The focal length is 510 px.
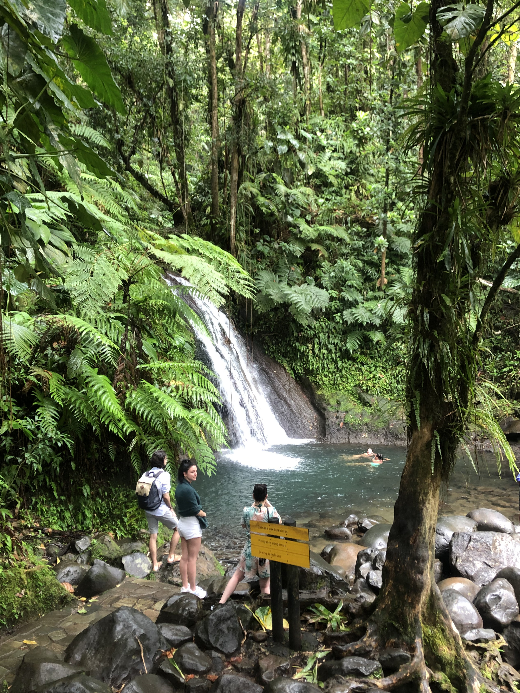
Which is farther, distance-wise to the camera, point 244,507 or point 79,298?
point 244,507

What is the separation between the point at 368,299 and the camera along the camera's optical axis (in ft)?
47.3

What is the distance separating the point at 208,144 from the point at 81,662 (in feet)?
38.2

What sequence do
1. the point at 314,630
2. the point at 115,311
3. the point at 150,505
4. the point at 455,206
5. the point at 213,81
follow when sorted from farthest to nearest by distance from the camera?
the point at 213,81, the point at 115,311, the point at 150,505, the point at 314,630, the point at 455,206

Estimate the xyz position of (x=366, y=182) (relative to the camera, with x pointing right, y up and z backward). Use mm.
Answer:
(3200, 4935, -15211)

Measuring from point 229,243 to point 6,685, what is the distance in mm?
9972

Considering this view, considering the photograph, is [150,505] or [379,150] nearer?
[150,505]

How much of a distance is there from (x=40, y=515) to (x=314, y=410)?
8.78 m

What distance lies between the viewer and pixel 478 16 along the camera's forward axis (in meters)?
2.33

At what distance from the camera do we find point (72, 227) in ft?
26.5

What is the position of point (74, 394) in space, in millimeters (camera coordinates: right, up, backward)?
(-1944, -499, -5334)

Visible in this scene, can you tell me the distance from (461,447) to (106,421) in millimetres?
3591

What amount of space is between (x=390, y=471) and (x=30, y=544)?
738cm

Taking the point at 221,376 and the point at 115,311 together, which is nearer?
the point at 115,311

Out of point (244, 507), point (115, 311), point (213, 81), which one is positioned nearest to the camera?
point (115, 311)

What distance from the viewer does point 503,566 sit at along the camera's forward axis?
5547 millimetres

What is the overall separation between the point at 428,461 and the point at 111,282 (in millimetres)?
4152

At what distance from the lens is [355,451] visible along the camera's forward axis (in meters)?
11.8

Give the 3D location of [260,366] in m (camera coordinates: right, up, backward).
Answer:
(0.03, -0.52, -13.07)

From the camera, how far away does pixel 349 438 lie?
12.6 metres

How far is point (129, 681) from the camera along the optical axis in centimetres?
308

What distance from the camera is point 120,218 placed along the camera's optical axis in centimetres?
799

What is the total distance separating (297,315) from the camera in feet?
42.5
